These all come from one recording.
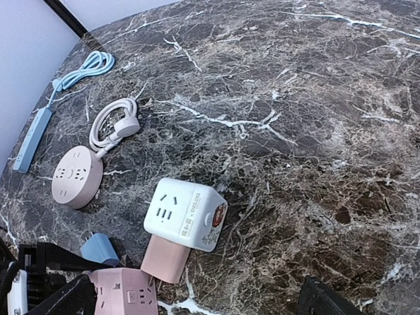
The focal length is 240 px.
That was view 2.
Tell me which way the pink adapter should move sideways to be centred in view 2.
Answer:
Right.
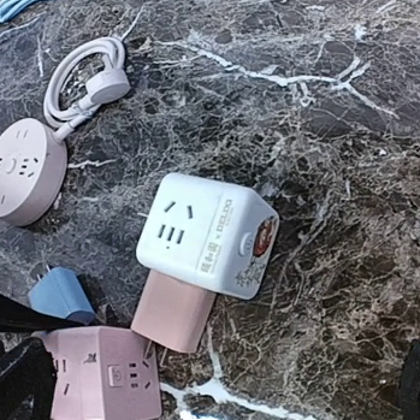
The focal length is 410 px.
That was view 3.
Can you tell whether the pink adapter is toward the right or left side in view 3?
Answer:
Left.
